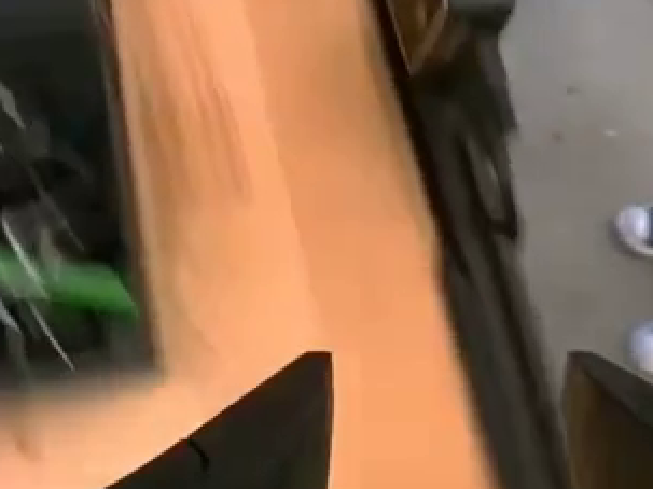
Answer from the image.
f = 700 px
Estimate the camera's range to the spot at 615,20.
Measured from the camera, the spot at 615,20 is 1.251m away.
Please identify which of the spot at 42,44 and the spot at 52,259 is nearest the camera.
When the spot at 42,44 and the spot at 52,259 are compared by distance to the camera, the closer is the spot at 52,259.
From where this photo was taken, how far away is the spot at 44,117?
Measured from the camera, the spot at 44,117 is 0.238m away.
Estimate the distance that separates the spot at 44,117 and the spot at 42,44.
The segment joining the spot at 44,117 and the spot at 42,44 has a length of 0.036m.
